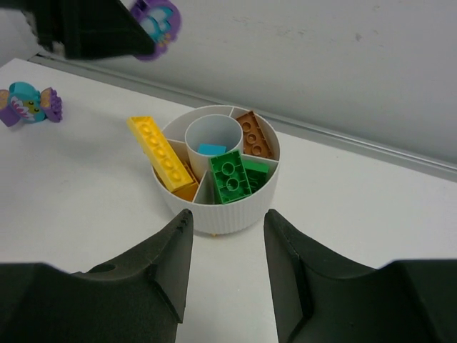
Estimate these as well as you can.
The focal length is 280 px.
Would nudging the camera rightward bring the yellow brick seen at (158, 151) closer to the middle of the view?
no
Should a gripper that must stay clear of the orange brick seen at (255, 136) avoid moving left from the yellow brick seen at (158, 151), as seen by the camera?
no
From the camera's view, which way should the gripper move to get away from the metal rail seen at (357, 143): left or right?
left
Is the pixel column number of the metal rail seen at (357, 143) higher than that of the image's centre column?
yes
